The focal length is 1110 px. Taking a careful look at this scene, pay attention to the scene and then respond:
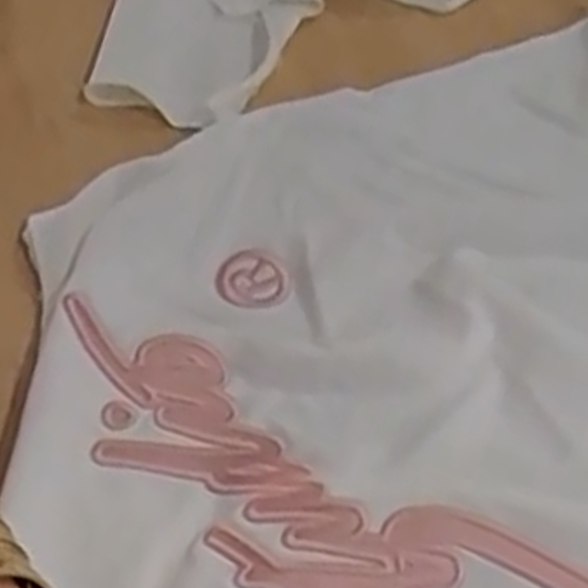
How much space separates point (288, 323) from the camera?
527mm

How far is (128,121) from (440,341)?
220 mm

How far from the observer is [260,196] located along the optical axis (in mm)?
569

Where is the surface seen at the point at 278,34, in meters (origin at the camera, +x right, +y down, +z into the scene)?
(-0.009, -0.152, 0.646)

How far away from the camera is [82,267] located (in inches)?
20.45

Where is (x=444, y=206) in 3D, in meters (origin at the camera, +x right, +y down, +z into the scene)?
(0.079, -0.046, 0.576)

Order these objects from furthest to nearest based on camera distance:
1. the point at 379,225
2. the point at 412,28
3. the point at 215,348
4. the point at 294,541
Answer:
the point at 412,28, the point at 379,225, the point at 215,348, the point at 294,541

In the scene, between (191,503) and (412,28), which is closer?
(191,503)

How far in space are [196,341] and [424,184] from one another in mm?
161

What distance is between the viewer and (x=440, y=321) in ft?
1.716

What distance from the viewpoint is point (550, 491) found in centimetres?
46.6

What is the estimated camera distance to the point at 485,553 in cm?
44.3

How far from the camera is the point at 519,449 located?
486mm

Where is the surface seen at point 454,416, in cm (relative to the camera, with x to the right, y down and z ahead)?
(7.2, 5.5, 49.8)

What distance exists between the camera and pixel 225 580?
1.404 ft

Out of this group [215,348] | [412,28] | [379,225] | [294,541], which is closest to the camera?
[294,541]

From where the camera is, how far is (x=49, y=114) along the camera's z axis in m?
0.613

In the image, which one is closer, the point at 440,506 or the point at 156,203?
the point at 440,506

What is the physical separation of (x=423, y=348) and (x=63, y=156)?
0.718ft

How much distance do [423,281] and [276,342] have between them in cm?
8.0

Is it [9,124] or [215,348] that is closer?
[215,348]

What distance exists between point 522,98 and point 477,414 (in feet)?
0.721

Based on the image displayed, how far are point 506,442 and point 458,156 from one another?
0.593 feet
